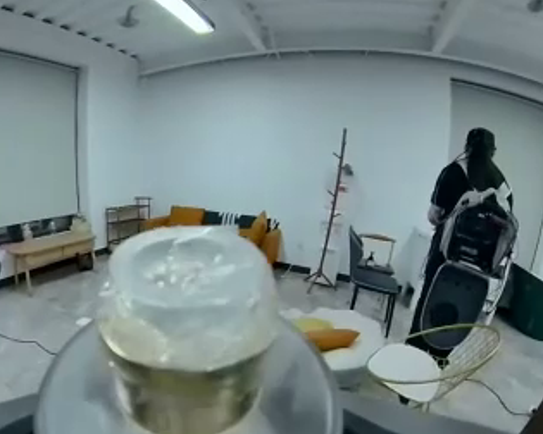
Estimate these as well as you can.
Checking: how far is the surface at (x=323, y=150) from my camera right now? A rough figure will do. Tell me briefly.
The estimated depth of the surface at (x=323, y=150) from the camera is 320 cm.
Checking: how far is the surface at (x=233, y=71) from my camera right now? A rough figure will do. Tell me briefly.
The estimated depth of the surface at (x=233, y=71) from the camera is 332 cm.
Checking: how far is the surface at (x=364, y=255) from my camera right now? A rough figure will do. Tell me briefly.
The estimated depth of the surface at (x=364, y=255) from the camera is 289 cm.
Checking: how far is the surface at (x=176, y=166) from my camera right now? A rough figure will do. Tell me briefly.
The estimated depth of the surface at (x=176, y=166) from the camera is 360 cm.
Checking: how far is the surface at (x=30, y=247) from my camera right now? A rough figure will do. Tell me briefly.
The estimated depth of the surface at (x=30, y=247) from the camera is 184 cm.
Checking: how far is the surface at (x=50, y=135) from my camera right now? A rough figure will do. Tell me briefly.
The estimated depth of the surface at (x=50, y=135) from the camera is 240 cm.
